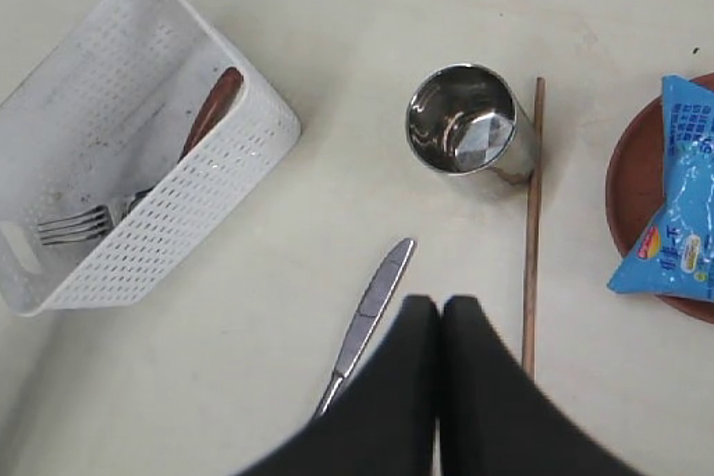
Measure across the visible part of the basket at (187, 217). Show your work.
True size ≈ 16.6 cm
Edges: (27, 78), (193, 251)
Size in pixels = √((193 - 27)² + (251 - 78)²) = 240 px
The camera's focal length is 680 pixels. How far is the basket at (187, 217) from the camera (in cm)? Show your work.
Depth = focal length × true size / size in pixels = 680 × 16.6 / 240 = 47.0 cm
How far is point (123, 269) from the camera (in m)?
0.469
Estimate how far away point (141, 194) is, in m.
0.540
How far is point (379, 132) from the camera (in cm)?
49.4
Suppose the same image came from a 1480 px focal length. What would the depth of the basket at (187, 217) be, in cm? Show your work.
Depth = focal length × true size / size in pixels = 1480 × 16.6 / 240 = 102.4 cm
